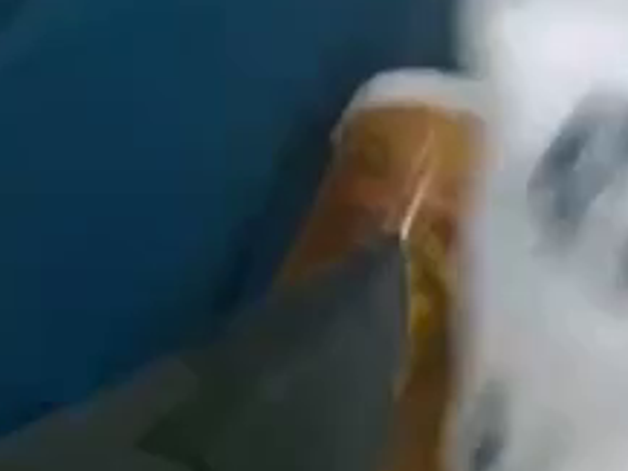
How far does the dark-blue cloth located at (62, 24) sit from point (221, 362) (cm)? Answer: 7.6
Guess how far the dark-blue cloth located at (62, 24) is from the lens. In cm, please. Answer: 13.7
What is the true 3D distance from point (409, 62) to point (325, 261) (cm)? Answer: 3.7
